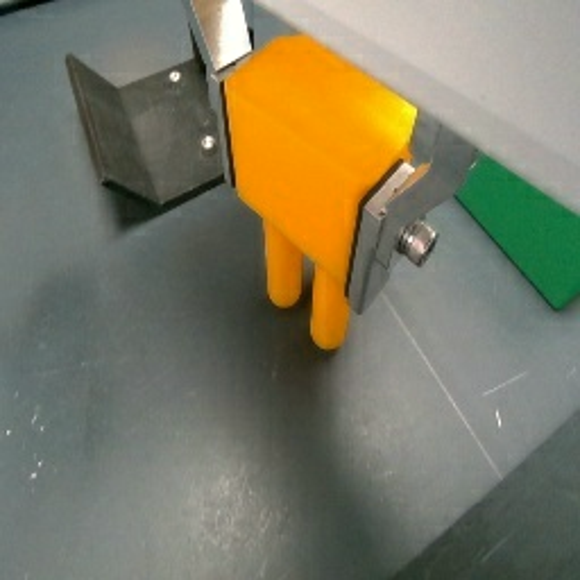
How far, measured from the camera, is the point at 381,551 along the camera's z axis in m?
0.156

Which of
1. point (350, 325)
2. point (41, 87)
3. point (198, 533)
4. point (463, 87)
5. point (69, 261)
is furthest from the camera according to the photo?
point (41, 87)

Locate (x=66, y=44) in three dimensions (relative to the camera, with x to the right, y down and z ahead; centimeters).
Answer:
(-21.2, -18.1, 34.3)

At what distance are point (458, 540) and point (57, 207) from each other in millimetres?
283

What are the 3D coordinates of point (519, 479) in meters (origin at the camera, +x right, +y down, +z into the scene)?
(0.107, 0.064, 0.158)

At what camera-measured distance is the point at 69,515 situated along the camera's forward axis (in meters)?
0.164

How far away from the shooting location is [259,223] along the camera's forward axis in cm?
23.9

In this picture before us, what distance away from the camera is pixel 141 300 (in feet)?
0.703

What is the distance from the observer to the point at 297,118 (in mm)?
127

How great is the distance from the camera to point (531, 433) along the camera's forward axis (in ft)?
0.582

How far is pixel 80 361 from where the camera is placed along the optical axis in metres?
0.197

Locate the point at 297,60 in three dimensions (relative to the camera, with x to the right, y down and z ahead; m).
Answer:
(0.006, -0.070, 0.142)

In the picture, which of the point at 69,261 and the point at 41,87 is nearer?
the point at 69,261

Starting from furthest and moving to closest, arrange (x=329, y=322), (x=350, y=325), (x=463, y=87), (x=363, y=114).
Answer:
(x=350, y=325) → (x=329, y=322) → (x=363, y=114) → (x=463, y=87)

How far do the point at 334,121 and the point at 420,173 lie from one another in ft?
0.121

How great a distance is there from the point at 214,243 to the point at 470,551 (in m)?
0.183

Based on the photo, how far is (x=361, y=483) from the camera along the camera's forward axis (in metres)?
0.168

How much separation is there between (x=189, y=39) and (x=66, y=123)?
130 mm

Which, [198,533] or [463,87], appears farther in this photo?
[198,533]

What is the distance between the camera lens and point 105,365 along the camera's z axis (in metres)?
0.196

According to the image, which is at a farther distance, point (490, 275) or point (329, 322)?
point (490, 275)

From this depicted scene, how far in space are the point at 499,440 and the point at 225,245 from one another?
0.175 metres

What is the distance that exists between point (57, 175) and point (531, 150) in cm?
29.7
